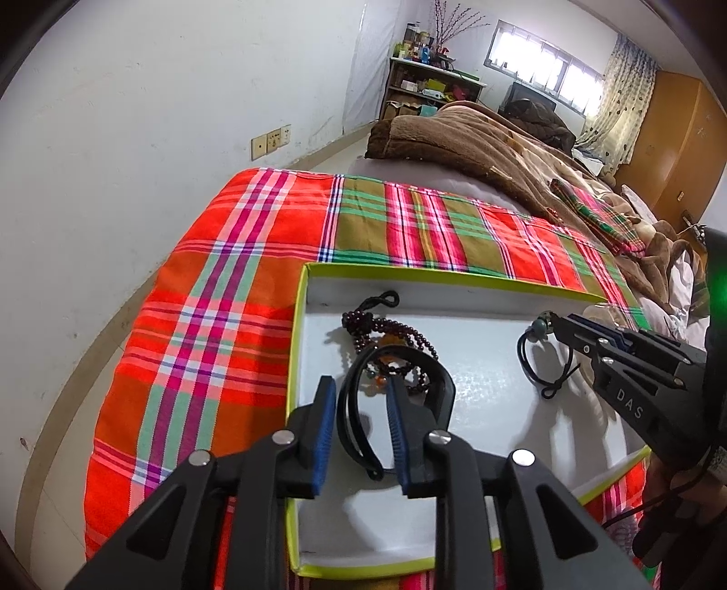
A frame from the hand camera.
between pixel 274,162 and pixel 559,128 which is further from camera pixel 559,128
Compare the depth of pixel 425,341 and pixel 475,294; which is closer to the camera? pixel 425,341
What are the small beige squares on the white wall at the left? They look like electrical wall outlets or switch plates.
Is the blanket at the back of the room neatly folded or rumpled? Rumpled and bunched up
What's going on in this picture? A gripper's dark fingers reach over a shallow white tray holding a black ring, some beads and a small dark loop, set on a bright checked cloth in a bedroom.
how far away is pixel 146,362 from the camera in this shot 12.6 cm
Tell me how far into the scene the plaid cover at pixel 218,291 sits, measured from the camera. 16.7 cm
